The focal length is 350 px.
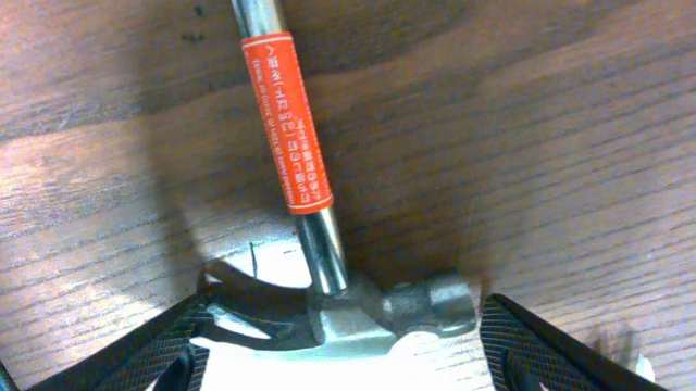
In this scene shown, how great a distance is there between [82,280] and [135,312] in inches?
0.63

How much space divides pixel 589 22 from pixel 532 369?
7.4 centimetres

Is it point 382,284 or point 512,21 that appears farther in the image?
point 382,284

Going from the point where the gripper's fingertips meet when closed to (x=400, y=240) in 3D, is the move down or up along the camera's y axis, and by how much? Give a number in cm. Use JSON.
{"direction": "up", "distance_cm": 2.3}

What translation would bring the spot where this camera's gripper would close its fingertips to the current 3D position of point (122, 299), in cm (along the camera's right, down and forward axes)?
(-6.1, -0.6, 0.1)

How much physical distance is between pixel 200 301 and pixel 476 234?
7.3 centimetres

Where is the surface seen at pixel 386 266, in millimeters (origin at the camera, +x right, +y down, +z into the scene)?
(11, 19, 94)

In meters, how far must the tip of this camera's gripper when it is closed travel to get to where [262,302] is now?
0.023

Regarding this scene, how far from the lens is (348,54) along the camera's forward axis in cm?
7.6

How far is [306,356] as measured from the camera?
88 millimetres

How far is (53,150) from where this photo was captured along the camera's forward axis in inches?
3.24

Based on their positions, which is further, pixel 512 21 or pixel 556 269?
pixel 556 269

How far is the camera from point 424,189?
87 mm

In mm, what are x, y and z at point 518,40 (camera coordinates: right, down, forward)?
(38, -33, 76)

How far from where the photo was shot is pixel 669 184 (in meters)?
0.088

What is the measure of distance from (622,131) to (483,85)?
0.120 feet

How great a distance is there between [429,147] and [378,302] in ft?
0.130

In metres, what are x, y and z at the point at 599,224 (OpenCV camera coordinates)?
(0.066, 0.008, 0.091)

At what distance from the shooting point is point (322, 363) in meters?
0.089

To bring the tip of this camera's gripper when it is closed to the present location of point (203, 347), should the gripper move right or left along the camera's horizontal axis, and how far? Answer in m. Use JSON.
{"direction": "left", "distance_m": 0.036}

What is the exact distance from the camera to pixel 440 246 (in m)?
0.092

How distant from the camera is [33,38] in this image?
2.93 inches

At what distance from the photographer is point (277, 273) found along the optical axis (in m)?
0.093

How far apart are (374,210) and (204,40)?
5.4 cm
